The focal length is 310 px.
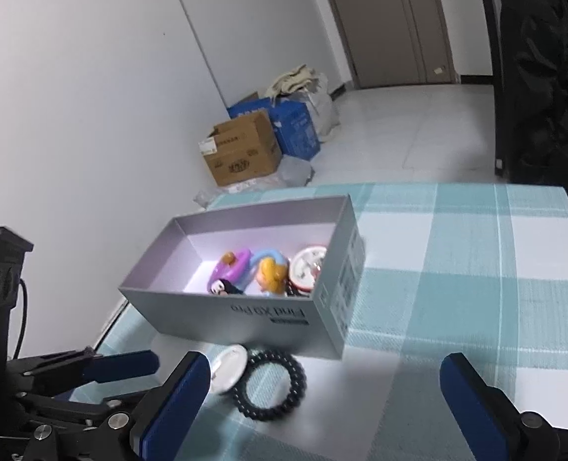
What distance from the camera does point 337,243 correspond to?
18.2 centimetres

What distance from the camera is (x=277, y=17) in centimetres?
158.6

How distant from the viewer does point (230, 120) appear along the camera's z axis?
48.68 inches

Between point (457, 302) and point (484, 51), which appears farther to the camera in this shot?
point (484, 51)

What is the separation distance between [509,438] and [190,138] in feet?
4.308

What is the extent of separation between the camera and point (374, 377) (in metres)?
0.159

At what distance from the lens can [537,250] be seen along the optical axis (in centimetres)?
17.4

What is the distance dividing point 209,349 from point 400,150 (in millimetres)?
1272

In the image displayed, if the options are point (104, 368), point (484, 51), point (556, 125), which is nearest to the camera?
point (104, 368)

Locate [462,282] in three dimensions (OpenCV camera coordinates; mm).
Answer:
(124, 34, 185)

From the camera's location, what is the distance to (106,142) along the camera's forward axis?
898mm

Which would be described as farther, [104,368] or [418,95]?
[418,95]

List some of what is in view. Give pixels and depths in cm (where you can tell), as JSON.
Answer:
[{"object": "bracelet", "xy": [268, 388]}, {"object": "badge", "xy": [230, 364], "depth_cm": 19.7}]

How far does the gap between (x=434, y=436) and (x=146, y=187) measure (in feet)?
3.742

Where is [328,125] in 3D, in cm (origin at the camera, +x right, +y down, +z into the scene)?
(22.6, -57.5, 158.8)

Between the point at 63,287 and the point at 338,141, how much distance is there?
1.397 meters

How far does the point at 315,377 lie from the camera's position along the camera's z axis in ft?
0.570

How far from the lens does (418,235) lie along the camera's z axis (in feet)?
0.790
